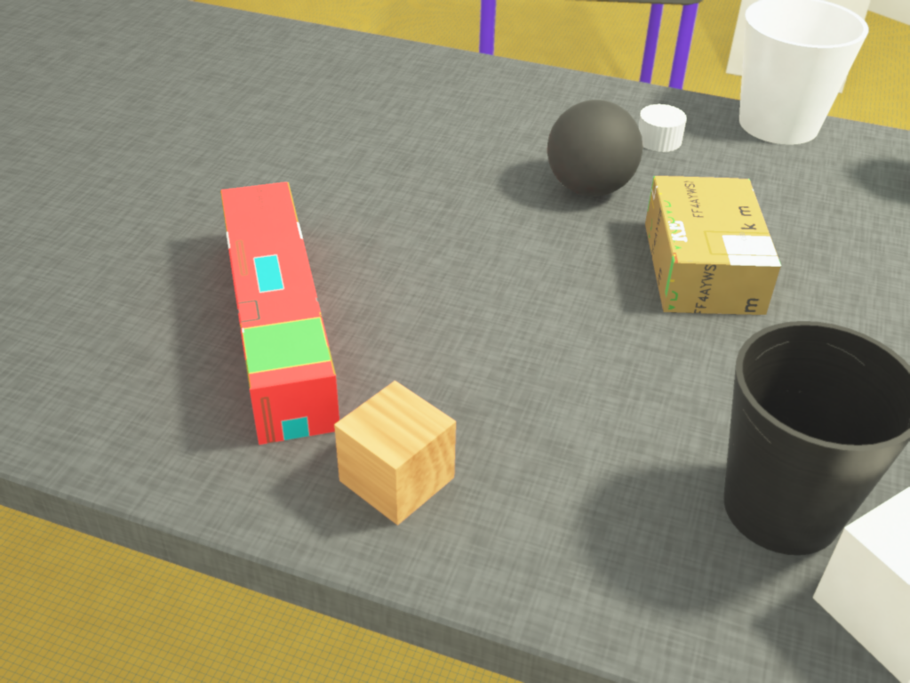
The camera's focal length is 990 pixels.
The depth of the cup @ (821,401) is 19.3 inches.
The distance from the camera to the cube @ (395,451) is 18.4 inches.
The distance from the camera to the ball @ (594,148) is 26.0 inches.
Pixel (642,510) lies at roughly 19.6 inches from the camera.
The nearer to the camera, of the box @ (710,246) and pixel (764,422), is pixel (764,422).
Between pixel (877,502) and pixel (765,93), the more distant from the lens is pixel (765,93).
